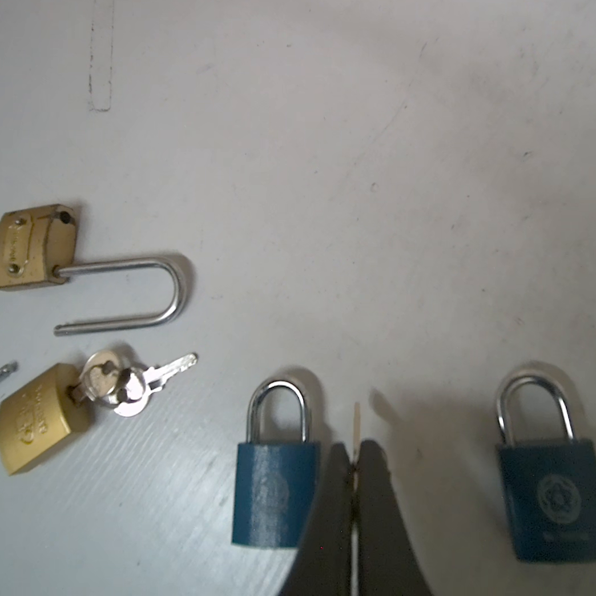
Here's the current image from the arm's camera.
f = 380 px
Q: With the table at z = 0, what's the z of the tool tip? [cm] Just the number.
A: 2.4
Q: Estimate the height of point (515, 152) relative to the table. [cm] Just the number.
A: 0.0
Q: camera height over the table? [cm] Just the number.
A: 12.8
